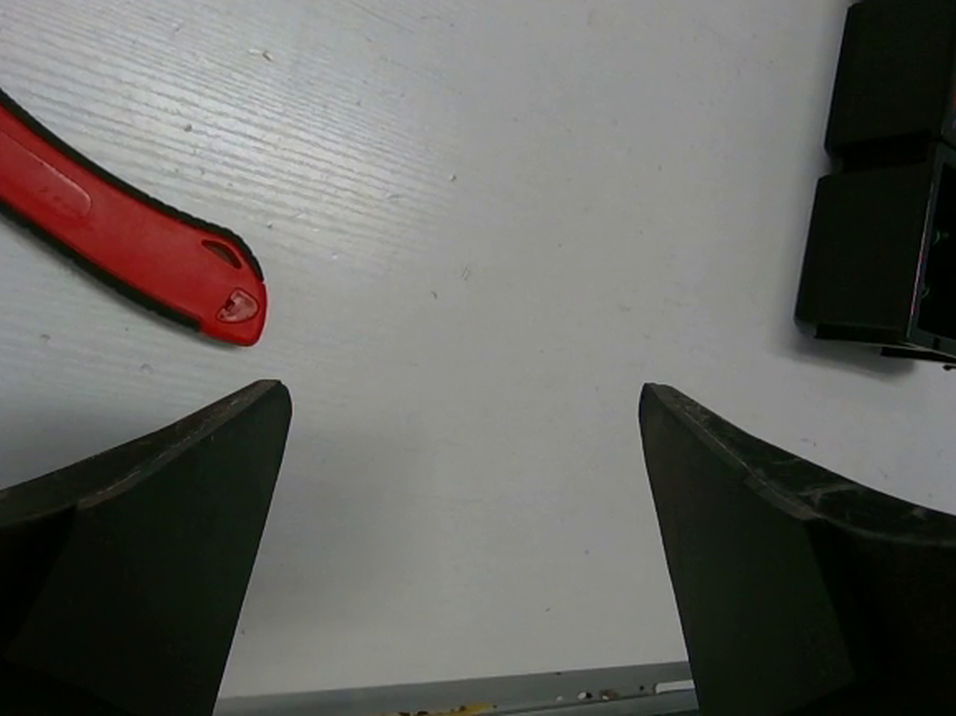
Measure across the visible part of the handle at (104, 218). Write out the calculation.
Physical size ≈ 3.2 cm
Edge pixels: (76, 263), (126, 184)
Apparent size = √((126 − 76)² + (263 − 184)²) = 93 px
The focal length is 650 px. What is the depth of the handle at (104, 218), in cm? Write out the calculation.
Distance = focal length × physical size ÷ apparent size = 650 × 3.2 ÷ 93 = 22.4 cm
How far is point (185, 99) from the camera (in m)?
0.24
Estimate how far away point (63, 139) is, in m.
0.23
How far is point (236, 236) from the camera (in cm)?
24.3
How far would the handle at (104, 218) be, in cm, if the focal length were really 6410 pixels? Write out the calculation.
Distance = focal length × physical size ÷ apparent size = 6410 × 3.2 ÷ 93 = 220.6 cm
